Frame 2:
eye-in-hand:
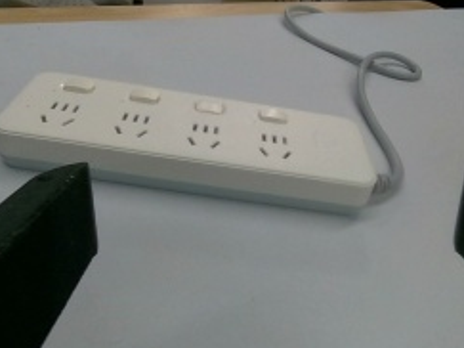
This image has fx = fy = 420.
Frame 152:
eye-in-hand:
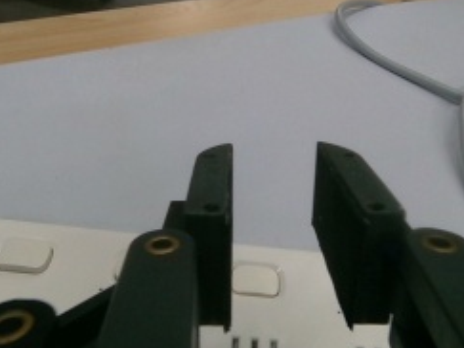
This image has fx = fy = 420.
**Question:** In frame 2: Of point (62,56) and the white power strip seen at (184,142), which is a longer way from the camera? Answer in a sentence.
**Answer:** That would be point (62,56).

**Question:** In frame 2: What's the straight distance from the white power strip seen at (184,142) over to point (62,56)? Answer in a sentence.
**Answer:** That's roughly 7.2 inches.

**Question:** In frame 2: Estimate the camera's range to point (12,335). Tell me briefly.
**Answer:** Roughly 2.7 inches.

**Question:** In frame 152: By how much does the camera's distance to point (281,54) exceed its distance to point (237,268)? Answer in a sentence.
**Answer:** Depth difference is 6.3 inches.

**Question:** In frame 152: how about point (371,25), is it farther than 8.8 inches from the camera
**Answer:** Yes

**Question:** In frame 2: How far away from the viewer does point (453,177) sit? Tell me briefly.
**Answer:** Depth: 11.9 inches.

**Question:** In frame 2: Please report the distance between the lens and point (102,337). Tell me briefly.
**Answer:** 6.9 inches.

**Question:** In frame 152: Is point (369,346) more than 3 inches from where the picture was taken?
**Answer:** Yes

